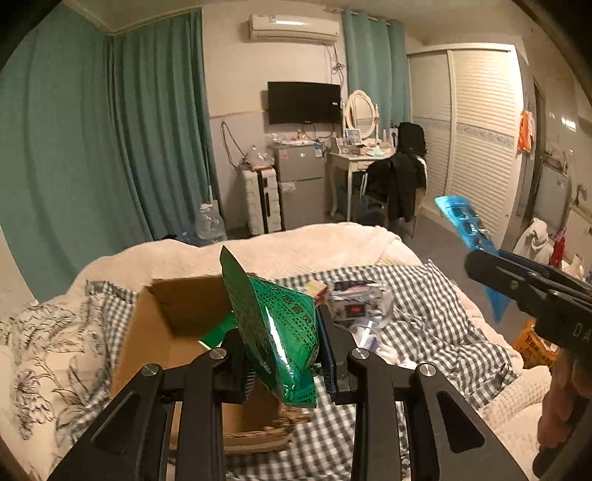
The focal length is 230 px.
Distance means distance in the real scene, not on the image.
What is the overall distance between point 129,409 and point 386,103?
2.76 m

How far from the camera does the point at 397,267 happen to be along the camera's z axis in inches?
21.39

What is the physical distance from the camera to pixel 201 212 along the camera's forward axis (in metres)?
1.67

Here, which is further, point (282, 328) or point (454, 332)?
point (454, 332)

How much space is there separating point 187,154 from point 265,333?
2.22m

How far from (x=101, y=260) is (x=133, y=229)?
161.5cm

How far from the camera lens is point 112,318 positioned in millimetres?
388

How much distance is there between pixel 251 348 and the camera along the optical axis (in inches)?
3.15

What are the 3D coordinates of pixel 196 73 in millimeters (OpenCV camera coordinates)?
(-812, -1625, 1449)

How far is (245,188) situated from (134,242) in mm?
1257

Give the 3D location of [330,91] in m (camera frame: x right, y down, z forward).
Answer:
(0.426, -1.573, 1.771)

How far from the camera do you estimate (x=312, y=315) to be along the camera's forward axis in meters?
0.10

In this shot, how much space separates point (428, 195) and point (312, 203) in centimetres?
144.6

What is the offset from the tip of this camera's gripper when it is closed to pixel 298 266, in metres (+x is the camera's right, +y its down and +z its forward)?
(0.031, 0.001, 0.481)

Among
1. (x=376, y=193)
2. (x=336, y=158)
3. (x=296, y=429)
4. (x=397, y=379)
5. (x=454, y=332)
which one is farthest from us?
(x=336, y=158)

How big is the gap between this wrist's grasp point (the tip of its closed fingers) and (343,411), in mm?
291

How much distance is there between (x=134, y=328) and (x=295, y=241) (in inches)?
20.52

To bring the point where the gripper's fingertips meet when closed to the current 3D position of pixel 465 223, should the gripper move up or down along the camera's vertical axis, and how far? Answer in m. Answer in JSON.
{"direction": "up", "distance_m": 0.055}

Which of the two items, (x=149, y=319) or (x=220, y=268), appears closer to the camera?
(x=149, y=319)

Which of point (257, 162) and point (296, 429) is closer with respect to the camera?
point (296, 429)

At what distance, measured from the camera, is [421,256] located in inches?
66.01

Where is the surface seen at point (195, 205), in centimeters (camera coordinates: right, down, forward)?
(-90.8, -48.1, 210.7)

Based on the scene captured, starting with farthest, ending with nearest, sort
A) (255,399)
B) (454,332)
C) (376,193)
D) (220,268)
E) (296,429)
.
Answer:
(376,193), (220,268), (454,332), (255,399), (296,429)

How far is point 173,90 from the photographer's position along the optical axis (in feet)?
4.88

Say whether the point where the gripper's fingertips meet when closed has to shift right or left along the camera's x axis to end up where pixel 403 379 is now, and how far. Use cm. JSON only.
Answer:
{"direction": "right", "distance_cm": 4.2}

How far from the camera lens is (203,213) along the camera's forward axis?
1.66 metres

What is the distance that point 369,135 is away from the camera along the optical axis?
205.2cm
